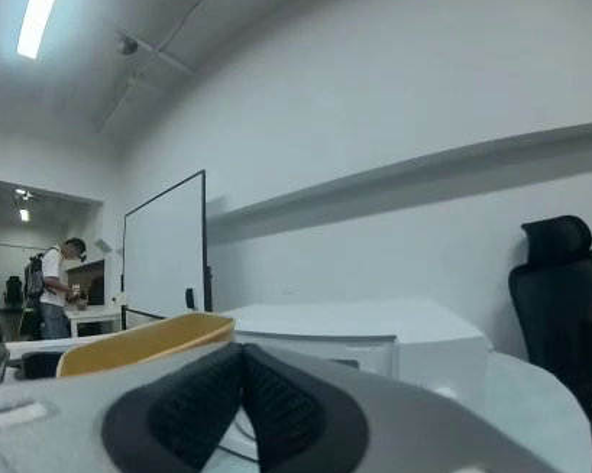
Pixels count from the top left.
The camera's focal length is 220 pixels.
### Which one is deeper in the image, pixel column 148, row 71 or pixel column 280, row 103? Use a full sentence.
Of the pair pixel column 280, row 103 and pixel column 148, row 71, the one farther out is pixel column 148, row 71.

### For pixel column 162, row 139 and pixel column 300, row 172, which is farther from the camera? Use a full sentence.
Between pixel column 162, row 139 and pixel column 300, row 172, the object deeper in the scene is pixel column 162, row 139.

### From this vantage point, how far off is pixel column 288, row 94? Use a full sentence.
The z-distance from the camera to pixel column 288, row 94 is 1.14 m.

